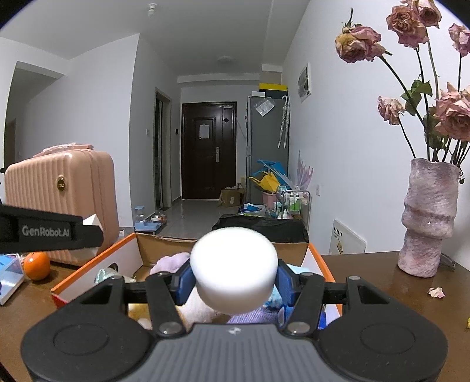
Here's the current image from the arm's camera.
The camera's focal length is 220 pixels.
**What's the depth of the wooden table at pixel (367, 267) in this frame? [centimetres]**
39.6 centimetres from the camera.

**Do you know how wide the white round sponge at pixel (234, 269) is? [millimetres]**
Looks like 49 millimetres.

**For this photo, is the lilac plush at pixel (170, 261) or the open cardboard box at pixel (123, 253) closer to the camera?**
That would be the lilac plush.

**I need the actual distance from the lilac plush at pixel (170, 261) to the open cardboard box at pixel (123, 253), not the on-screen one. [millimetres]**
Just about 137 millimetres.

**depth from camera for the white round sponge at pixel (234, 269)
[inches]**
About 4.6 inches.

